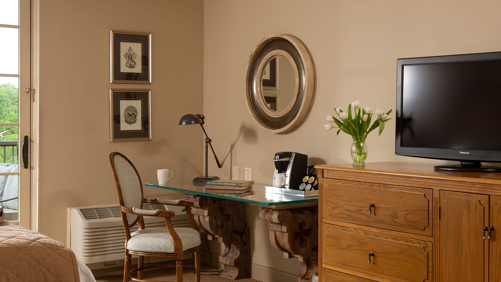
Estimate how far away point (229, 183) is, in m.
3.859
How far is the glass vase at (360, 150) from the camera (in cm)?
330.3
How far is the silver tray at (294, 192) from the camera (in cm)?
373.6
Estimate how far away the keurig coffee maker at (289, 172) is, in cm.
386.1
